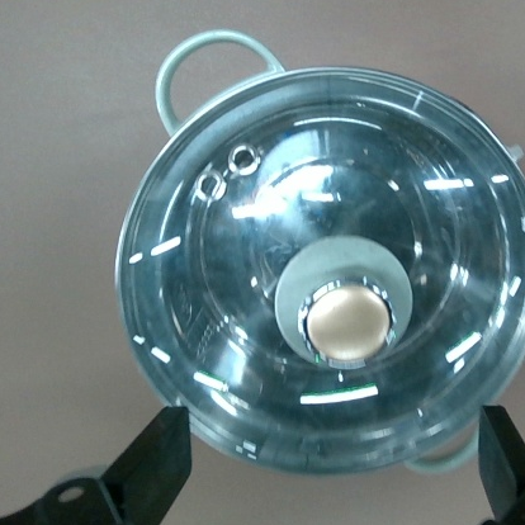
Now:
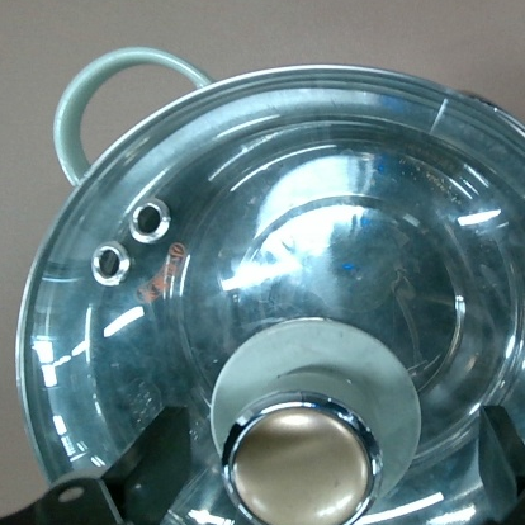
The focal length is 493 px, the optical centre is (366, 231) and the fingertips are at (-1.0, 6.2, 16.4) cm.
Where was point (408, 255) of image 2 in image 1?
[385, 206]
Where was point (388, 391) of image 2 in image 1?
[395, 285]
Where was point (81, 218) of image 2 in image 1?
[181, 154]
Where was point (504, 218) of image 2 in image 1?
[459, 187]
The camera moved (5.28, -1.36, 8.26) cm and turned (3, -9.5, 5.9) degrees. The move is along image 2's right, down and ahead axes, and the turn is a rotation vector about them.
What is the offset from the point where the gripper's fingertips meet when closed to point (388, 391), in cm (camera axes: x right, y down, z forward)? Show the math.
Same point in image 1: (395, 285)
Lens distortion: small
Corrected for the turn = (395, 285) rotated by (-3, 9.5, -5.9) degrees = (486, 305)
Disparity in x = 486 - 388 = 98 px
Pixels from centre = 486 - 366 = 120 px
Depth = (focal length * move right - pixels from centre * move ahead) / disparity = (493 * 5.28 - 120 * 8.26) / 98 = (2603.04 - 991.2) / 98 = 1611.84 / 98 = 16.4 cm
Right of the camera = (x - centre x) * depth / focal length = (388 - 366) * 16.4 / 493 = 0.7 cm
Down from the camera = (y - centre y) * depth / focal length = (391 - 231) * 16.4 / 493 = 5.3 cm
Offset = (right, down, depth) - fingertips = (0.7, 5.3, 16.4) - (-1.0, 6.2, 16.4) = (1.7, -0.9, 0.0) cm
Between the fingers? yes
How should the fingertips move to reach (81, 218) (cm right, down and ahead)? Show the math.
Same point in image 1: (181, 154)
Lens distortion: small
Corrected for the turn = (181, 154) rotated by (-3, 9.5, -5.9) degrees = (265, 198)
Disparity in x = 265 - 81 = 184 px
Pixels from centre = 265 - 366 = -101 px
Depth = (focal length * move right - pixels from centre * move ahead) / disparity = (493 * 5.28 - (-101) * 8.26) / 184 = (2603.04 - (-834.26)) / 184 = 3437.3 / 184 = 18.7 cm
Right of the camera = (x - centre x) * depth / focal length = (81 - 366) * 18.7 / 493 = -10.8 cm
Down from the camera = (y - centre y) * depth / focal length = (218 - 231) * 18.7 / 493 = -0.5 cm
Offset = (right, down, depth) - fingertips = (-10.8, -0.5, 18.7) - (-1.0, 6.2, 16.4) = (-9.8, -6.7, 2.3) cm
Between the fingers? no
